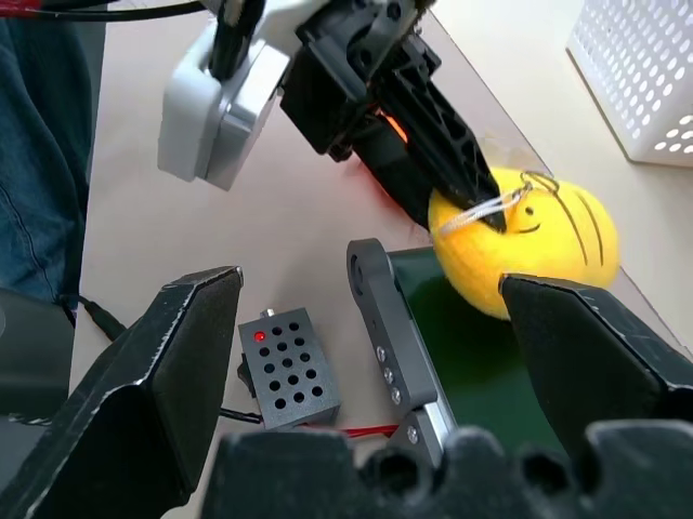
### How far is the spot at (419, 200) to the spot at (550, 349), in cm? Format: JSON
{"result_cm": 12.6}

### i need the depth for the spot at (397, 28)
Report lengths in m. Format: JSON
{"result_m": 0.153}

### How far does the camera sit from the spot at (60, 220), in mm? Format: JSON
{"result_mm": 708}

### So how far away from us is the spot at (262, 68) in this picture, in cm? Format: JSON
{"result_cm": 12.4}

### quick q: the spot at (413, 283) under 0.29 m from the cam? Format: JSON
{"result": true}

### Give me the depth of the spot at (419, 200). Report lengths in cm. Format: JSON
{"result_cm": 20.1}

